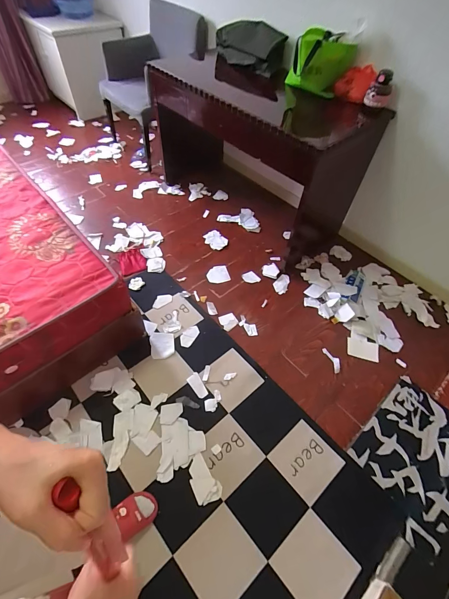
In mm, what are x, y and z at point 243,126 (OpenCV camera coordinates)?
(88, -806, 1400)

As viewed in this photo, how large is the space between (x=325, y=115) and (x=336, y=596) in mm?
1908

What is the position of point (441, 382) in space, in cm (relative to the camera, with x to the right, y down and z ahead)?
(97.1, 37.2, 134.1)

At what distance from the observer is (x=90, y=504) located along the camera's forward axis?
0.25m

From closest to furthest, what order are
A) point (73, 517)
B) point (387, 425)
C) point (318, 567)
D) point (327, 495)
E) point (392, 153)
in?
point (73, 517), point (318, 567), point (327, 495), point (387, 425), point (392, 153)

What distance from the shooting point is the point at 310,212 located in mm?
1615

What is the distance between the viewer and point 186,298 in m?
1.56

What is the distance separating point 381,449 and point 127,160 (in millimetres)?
2377

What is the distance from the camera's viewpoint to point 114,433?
3.777ft

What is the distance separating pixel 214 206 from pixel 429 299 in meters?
1.39

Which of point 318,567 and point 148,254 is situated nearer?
point 318,567

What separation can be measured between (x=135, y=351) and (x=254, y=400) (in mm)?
579

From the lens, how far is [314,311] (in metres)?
1.57

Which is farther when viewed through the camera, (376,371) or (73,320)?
(376,371)

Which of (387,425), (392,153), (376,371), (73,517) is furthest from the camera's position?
(392,153)

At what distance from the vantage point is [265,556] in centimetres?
96.5

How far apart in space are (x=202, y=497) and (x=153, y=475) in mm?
192

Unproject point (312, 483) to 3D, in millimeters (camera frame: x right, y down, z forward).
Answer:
(321, 672, 1093)

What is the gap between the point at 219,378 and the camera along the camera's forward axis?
131.2 cm

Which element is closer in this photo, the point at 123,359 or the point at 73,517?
the point at 73,517

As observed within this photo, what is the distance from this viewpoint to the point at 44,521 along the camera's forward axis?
0.23 meters

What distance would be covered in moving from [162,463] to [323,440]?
2.059 feet

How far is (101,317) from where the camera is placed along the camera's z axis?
1090 mm
